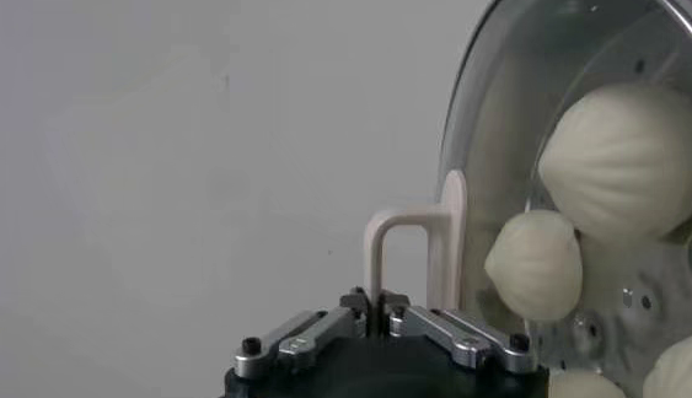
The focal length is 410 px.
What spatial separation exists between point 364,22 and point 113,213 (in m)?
0.421

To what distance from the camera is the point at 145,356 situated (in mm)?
590

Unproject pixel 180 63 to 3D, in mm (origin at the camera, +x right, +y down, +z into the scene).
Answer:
(-209, -171, 513)

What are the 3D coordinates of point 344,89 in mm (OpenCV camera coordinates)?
(-1, -142, 525)

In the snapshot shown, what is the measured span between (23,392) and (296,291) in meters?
0.446

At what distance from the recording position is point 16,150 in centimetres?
54.8

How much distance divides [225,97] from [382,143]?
0.694 ft

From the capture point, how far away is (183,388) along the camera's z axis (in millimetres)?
596

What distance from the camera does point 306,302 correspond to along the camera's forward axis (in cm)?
57.1

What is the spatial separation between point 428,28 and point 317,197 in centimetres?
25.8

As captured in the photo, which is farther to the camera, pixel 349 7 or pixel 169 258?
pixel 169 258

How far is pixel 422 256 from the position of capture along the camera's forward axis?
1.832 feet

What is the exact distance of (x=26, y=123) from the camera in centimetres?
54.0

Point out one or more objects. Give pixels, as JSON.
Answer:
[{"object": "cream loop handle", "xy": [395, 235]}]

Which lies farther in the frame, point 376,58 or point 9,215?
point 9,215

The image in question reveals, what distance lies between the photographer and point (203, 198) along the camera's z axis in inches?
21.49

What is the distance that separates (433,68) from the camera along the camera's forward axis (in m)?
0.515

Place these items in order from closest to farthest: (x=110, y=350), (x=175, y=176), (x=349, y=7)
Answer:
(x=349, y=7) < (x=175, y=176) < (x=110, y=350)
